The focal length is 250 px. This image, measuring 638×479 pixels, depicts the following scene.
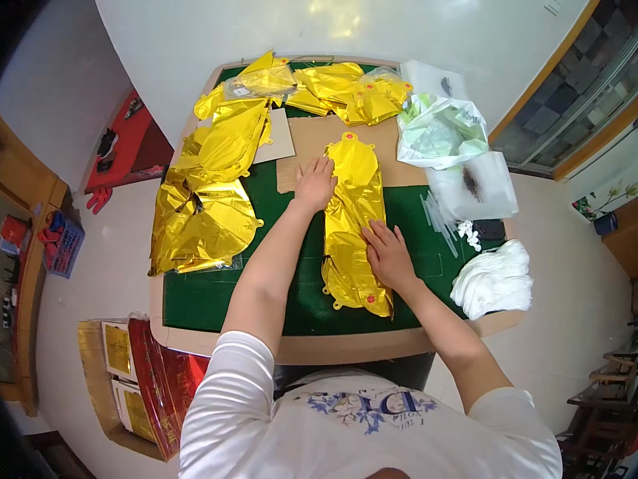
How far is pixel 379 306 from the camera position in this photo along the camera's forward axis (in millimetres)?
466

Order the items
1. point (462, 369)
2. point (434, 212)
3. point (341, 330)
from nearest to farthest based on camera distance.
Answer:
point (462, 369) → point (341, 330) → point (434, 212)

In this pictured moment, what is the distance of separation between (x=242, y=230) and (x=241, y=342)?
294 mm

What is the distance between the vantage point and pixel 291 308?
1.573 ft

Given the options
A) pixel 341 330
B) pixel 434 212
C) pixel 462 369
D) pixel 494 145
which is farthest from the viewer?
pixel 494 145

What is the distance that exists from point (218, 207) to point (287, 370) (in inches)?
16.45

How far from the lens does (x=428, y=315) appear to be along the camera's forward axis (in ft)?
1.284

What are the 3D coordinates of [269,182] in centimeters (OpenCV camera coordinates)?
(-11.5, -13.2, 55.1)

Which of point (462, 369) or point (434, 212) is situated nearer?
point (462, 369)

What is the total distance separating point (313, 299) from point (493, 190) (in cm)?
54.8

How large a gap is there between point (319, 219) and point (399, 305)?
246mm

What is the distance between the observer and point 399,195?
54.8cm

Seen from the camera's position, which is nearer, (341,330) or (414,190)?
(341,330)

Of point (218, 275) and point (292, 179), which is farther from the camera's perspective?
point (292, 179)

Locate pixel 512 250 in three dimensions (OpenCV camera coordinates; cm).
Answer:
(49.1, 2.9, 48.3)

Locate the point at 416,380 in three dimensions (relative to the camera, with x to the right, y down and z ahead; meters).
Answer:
(0.244, 0.369, 0.524)

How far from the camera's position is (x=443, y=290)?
47.6 cm

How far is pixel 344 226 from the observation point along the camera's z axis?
1.695 ft

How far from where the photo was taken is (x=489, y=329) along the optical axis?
1.253 meters

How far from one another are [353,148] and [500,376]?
573 mm

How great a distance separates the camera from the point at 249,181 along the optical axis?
563mm

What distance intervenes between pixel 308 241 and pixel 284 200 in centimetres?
10.8

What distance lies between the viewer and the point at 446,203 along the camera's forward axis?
0.536 m
